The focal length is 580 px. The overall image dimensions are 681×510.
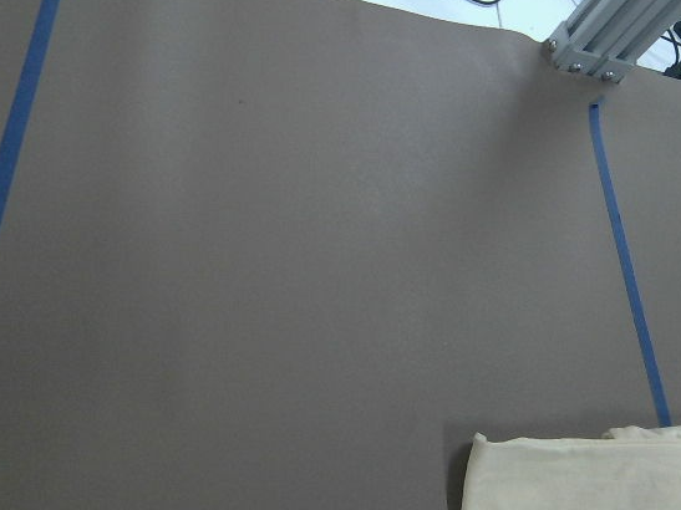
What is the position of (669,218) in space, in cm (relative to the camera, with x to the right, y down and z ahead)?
(25.3, -2.8, 43.9)

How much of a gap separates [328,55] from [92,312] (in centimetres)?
23.7

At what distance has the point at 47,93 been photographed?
1.106ft

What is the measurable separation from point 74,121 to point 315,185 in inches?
5.60

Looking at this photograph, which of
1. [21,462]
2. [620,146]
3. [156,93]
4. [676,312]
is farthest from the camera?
[620,146]

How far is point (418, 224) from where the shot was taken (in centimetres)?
37.1

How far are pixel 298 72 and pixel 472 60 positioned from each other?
145mm

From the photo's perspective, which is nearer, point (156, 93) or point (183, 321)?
point (183, 321)

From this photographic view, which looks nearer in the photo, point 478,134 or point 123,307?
point 123,307

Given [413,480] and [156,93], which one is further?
[156,93]

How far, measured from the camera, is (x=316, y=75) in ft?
1.31

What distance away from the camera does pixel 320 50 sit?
0.41 meters

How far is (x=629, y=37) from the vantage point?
0.44 meters

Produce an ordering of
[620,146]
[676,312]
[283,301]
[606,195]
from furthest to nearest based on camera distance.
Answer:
[620,146] > [606,195] > [676,312] > [283,301]

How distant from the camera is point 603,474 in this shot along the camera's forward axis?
328 mm

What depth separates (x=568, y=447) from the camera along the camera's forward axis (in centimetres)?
32.9

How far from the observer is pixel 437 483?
0.990ft

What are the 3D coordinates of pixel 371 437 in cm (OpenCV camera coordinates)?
(1.6, 9.6, 30.3)

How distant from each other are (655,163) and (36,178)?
0.44 m

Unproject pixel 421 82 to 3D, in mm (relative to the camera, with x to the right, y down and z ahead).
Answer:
(59, -127, 426)

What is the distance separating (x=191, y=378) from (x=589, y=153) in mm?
339

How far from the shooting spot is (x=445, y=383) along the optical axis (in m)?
0.33

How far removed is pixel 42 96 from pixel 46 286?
11.7 cm
